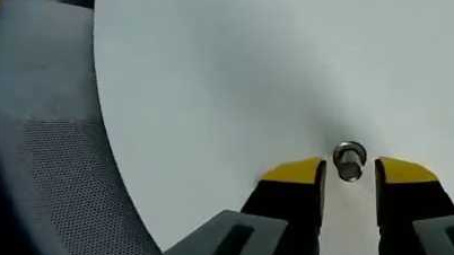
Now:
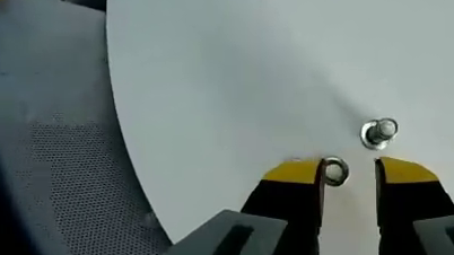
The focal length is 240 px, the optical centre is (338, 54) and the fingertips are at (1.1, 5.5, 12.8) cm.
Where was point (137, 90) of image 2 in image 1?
[121, 94]
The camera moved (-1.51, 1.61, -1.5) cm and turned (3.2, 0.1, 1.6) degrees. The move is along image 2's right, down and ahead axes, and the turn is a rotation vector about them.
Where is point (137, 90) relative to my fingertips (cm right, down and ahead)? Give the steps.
Same point in image 1: (121, 94)
Lens distortion: too large to triangulate
Depth: about 16.6 cm
Right of the camera: about -19.2 cm
Down from the camera: about 3.5 cm
Offset = (right, down, depth) - fingertips = (-19.2, 3.5, 16.6) - (1.1, 5.5, 12.8) = (-20.3, -2.0, 3.8) cm
Between the fingers? no
